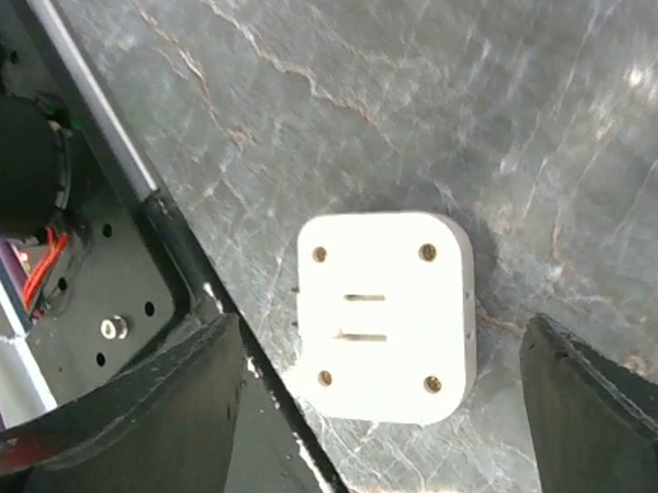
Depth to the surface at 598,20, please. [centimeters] 17.8 cm
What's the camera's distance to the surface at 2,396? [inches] 13.8 in
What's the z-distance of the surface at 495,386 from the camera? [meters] 0.201 m
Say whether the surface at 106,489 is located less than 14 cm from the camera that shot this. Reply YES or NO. YES
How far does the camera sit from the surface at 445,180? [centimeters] 20.7 cm
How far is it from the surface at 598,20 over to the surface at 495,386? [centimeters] 11.2 cm
